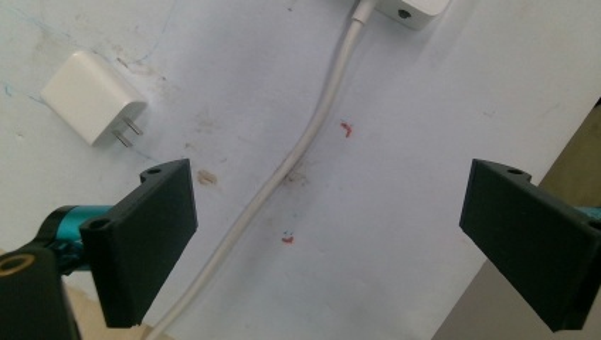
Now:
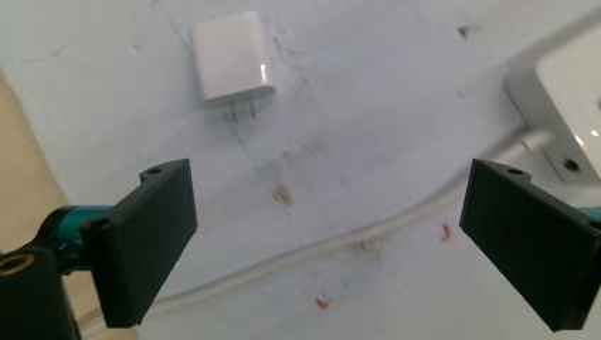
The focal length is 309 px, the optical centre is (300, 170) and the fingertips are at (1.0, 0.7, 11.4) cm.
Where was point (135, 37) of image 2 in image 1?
[15, 127]
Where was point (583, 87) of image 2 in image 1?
out of view
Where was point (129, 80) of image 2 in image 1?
[34, 163]
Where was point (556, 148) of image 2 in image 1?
[385, 4]
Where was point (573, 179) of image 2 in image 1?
[412, 22]
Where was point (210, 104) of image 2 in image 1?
[99, 145]
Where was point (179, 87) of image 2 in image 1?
[74, 145]
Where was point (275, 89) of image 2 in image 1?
[142, 101]
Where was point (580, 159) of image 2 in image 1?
[405, 6]
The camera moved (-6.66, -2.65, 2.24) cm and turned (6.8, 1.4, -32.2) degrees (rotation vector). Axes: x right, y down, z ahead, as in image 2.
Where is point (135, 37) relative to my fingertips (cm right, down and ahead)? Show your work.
Same point in image 1: (15, 127)
Lens distortion: small
Corrected for the turn = (15, 127) rotated by (-6.8, -1.4, 32.2) degrees = (69, 17)
Parallax in x = 69 − 135 = -66 px
Pixels from centre = 69 − 300 = -231 px
Depth = (focal length × move right − pixels from centre × move ahead) / parallax = (309 × (-6.66) − (-231) × 2.24) / (-66) = (-2057.94 − (-517.44)) / (-66) = -1540.5 / (-66) = 23.3 cm
Right of the camera ≈ -12.6 cm
Down from the camera ≈ -10.1 cm
Offset = (right, down, depth) − fingertips = (-12.6, -10.1, 23.3) − (1.0, 0.7, 11.4) = (-13.6, -10.8, 11.9) cm
Between the fingers? no
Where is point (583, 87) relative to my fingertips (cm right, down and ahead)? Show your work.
Same point in image 1: out of view, so can't triangulate
Depth by eye ≈ 17.3 cm
Right of the camera ≈ 16.0 cm
Down from the camera ≈ -4.7 cm
Offset = (right, down, depth) − fingertips = (16.0, -4.7, 17.3) − (1.0, 0.7, 11.4) = (15.0, -5.4, 5.9) cm
Between the fingers? no
